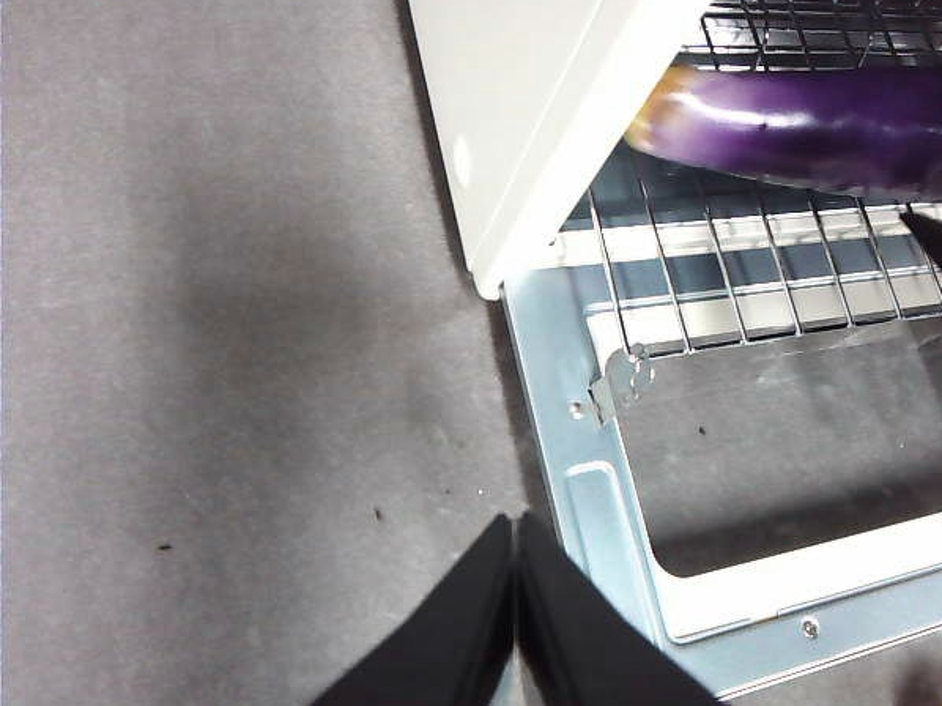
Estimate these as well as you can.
Say whether the eggplant seen at x=908, y=134 is less than 300 millimetres from the pincer tips. yes
